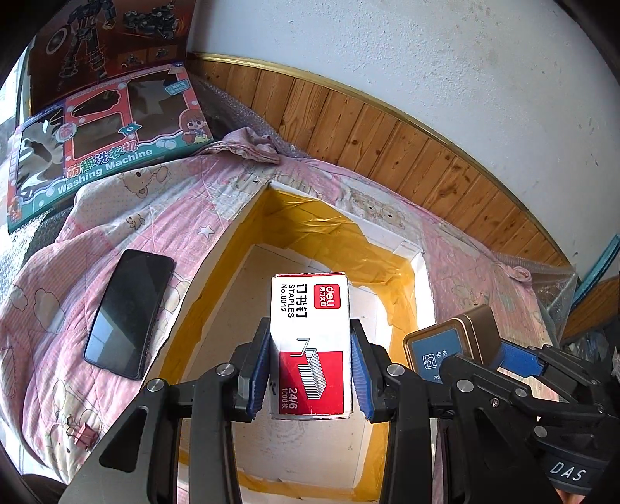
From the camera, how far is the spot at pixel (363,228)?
The distance between the lens and the spot at pixel (363,228) is 296mm.
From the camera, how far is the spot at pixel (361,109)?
The distance between the lens and the spot at pixel (361,109) is 486mm.
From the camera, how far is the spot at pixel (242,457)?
The distance between the lens and the spot at pixel (242,457) is 179mm.
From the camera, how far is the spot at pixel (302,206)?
The distance between the lens and the spot at pixel (302,206) is 291mm.
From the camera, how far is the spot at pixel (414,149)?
The distance between the lens and the spot at pixel (414,149) is 524mm.
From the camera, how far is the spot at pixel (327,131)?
The distance between the lens and the spot at pixel (327,131) is 546mm.
